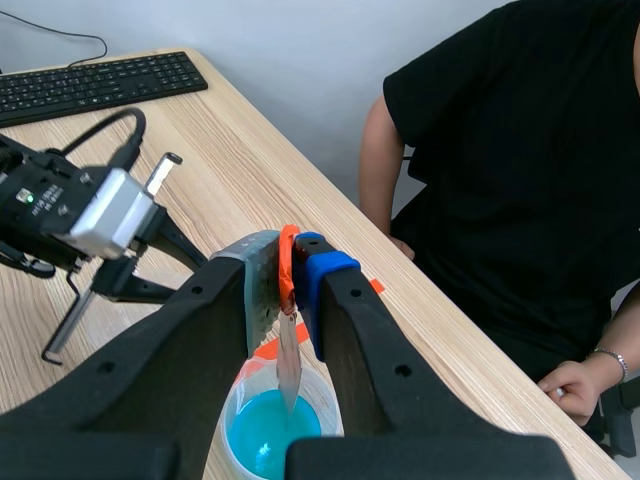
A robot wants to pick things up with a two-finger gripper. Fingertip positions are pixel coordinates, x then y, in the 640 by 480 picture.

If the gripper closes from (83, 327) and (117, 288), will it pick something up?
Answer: Yes

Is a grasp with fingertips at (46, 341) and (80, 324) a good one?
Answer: No

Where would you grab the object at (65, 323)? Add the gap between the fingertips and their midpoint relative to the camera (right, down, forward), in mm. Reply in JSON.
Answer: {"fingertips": [[57, 320], [70, 344]], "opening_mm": 23, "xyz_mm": [-190, 69, 280]}

